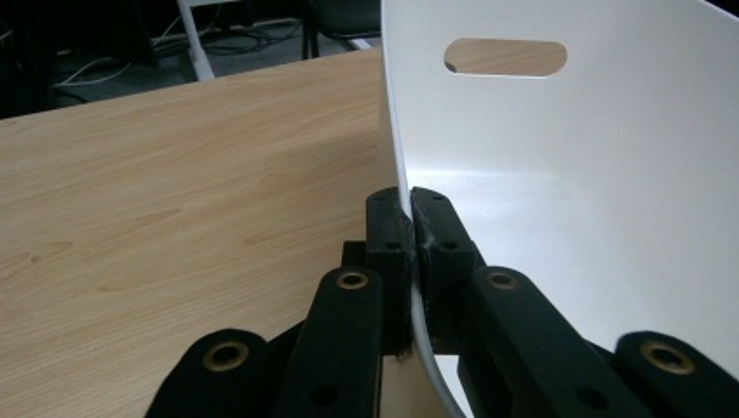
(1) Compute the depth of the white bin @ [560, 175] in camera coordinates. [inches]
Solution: approx. 11.6 in
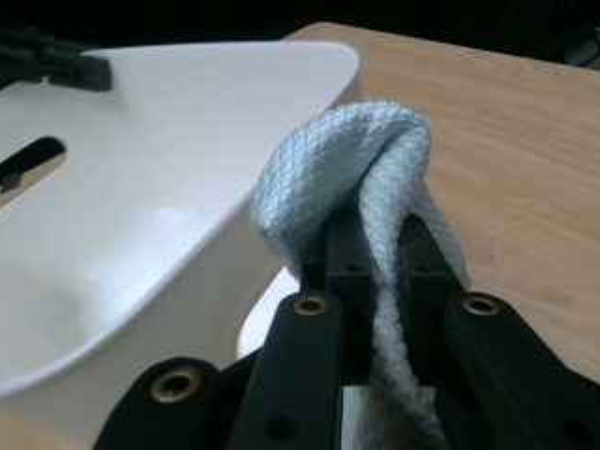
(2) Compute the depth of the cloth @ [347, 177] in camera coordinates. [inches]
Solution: approx. 3.8 in
